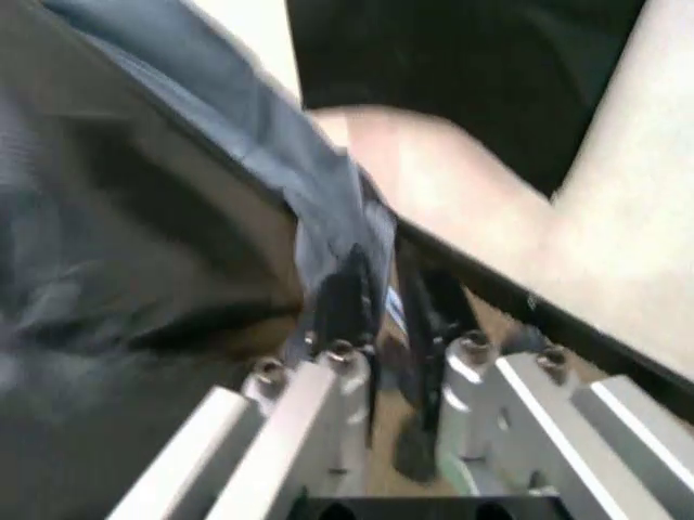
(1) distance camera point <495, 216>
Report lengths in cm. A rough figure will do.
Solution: 44 cm
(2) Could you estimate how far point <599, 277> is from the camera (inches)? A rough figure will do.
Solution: 16 in
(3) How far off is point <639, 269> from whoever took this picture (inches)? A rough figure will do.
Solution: 14 in
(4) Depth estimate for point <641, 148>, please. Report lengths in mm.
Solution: 304 mm
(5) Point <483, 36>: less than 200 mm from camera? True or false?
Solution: False
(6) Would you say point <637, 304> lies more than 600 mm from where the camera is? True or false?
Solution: False
